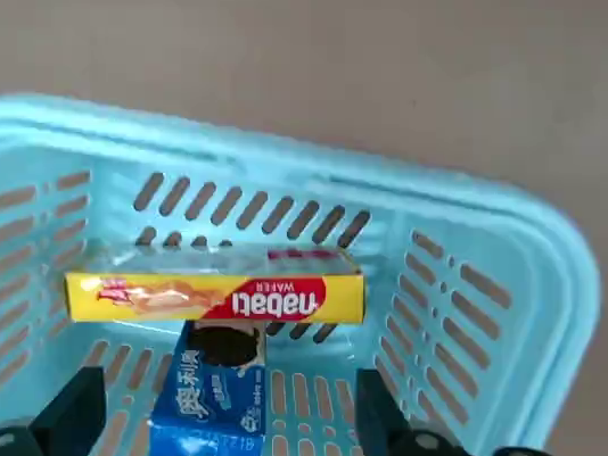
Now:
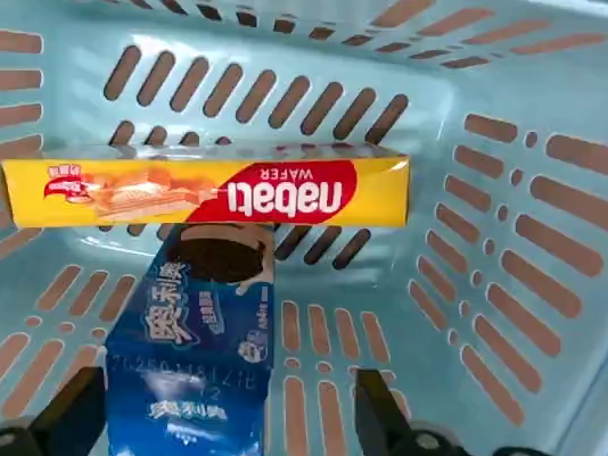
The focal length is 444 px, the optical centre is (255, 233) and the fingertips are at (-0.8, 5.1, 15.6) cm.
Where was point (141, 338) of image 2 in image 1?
[174, 413]
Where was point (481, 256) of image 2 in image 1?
[421, 342]
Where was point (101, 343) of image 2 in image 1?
[130, 409]
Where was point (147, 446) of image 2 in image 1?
out of view
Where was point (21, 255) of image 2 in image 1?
[64, 334]
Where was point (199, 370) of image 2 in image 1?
[214, 437]
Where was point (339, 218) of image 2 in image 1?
[313, 318]
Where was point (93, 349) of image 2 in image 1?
[124, 414]
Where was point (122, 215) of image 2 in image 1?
[155, 314]
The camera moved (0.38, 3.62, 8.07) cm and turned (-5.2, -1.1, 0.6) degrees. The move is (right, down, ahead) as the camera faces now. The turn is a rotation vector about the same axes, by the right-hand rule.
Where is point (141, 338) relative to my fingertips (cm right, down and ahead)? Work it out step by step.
Same point in image 1: (174, 413)
Lens distortion: small
Without the rotation = (174, 413) rotated by (5.2, 1.1, -0.6) degrees = (187, 368)
Disparity in x = 187 - 141 = 46 px
Pixels from centre = 187 - 255 = -68 px
Depth = (focal length × move right - pixels from centre × move ahead) / disparity = (444 × 0.38 - (-68) × 8.07) / 46 = (168.72 - (-548.76)) / 46 = 717.48 / 46 = 15.6 cm
Right of the camera = (x - centre x) × depth / focal length = (141 - 255) × 15.6 / 444 = -4.0 cm
Down from the camera = (y - centre y) × depth / focal length = (338 - 233) × 15.6 / 444 = 3.7 cm
Offset = (right, down, depth) - fingertips = (-4.0, 3.7, 15.6) - (-0.8, 5.1, 15.6) = (-3.2, -1.4, 0.0) cm
Between the fingers? maybe
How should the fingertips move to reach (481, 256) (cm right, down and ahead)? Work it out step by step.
Same point in image 1: (421, 342)
Lens distortion: small
Without the rotation = (421, 342) rotated by (5.2, 1.1, -0.6) degrees = (429, 299)
Disparity in x = 429 - 481 = -52 px
Pixels from centre = 429 - 255 = 174 px
Depth = (focal length × move right - pixels from centre × move ahead) / disparity = (444 × 0.38 - 174 × 8.07) / (-52) = (168.72 - 1404.18) / (-52) = -1235.46 / (-52) = 23.8 cm
Right of the camera = (x - centre x) × depth / focal length = (481 - 255) × 23.8 / 444 = 12.1 cm
Down from the camera = (y - centre y) × depth / focal length = (256 - 233) × 23.8 / 444 = 1.2 cm
Offset = (right, down, depth) - fingertips = (12.1, 1.2, 23.8) - (-0.8, 5.1, 15.6) = (12.9, -3.9, 8.2) cm
Between the fingers? no
